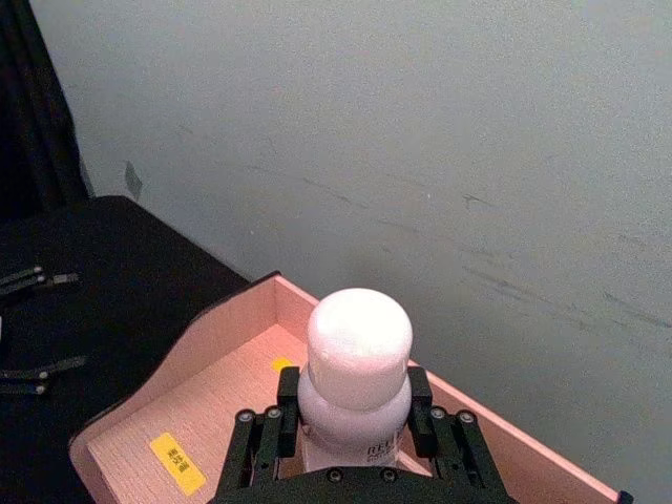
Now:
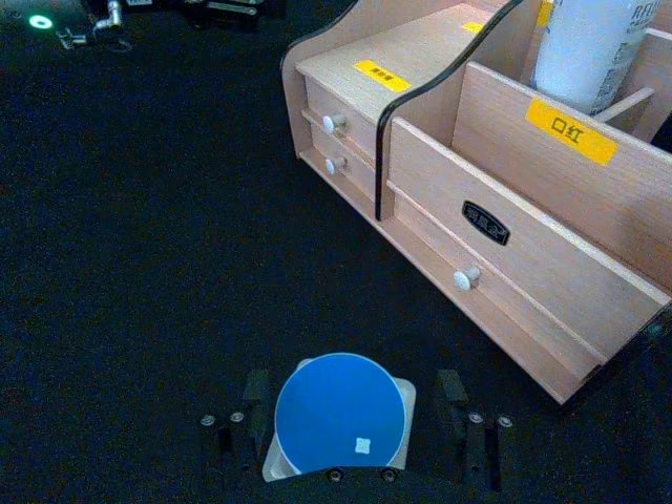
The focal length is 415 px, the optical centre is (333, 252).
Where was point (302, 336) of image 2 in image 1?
out of view
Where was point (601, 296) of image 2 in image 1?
out of view
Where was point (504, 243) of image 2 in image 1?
out of view
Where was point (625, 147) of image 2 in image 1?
out of view
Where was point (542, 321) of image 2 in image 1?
out of view
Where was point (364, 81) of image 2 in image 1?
[158, 476]
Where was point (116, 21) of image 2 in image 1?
out of view
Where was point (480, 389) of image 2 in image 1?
out of view
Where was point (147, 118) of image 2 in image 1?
out of view
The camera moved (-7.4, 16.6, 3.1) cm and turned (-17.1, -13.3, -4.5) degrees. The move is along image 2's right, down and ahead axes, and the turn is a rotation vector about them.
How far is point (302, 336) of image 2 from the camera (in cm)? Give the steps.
In image 1: out of view, so can't triangulate
Depth by eye ≈ 25.2 cm
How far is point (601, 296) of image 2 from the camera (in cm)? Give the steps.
In image 1: out of view, so can't triangulate
Depth by eye ≈ 17.1 cm
